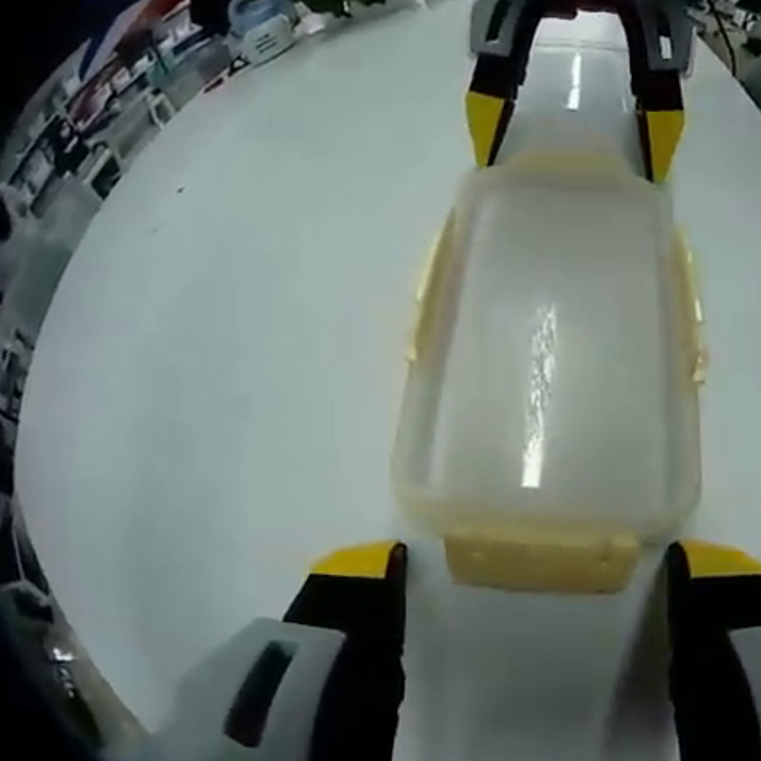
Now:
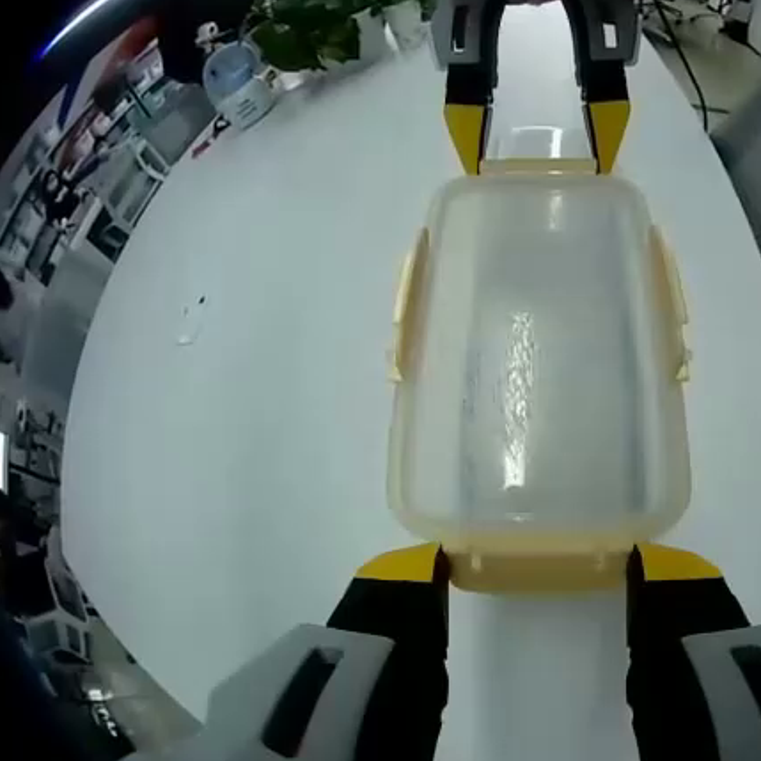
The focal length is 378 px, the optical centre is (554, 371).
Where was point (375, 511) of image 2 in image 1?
[297, 381]
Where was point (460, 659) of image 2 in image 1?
hidden
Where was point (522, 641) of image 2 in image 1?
[486, 607]
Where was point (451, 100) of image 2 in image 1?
moved
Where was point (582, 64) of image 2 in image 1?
moved
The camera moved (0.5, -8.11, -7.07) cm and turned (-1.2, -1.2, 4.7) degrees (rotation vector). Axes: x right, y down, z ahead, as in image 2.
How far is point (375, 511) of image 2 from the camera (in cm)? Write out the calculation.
Match in image 1: (297, 381)
Lens distortion: too large to triangulate
Depth by eye ≈ 21.6 cm
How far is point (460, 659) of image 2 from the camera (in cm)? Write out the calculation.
Match in image 1: hidden, so can't triangulate
Depth by eye ≈ 18.0 cm
